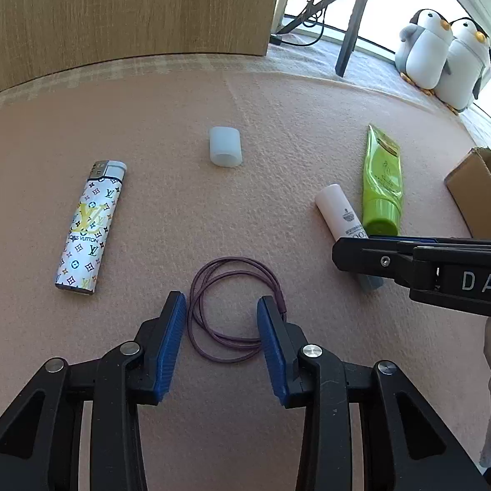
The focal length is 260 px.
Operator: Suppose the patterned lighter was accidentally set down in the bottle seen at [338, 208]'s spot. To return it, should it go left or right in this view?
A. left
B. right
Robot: A
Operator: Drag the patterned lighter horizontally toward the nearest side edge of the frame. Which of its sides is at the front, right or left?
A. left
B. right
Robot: A
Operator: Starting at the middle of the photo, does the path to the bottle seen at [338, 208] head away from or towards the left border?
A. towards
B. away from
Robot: B
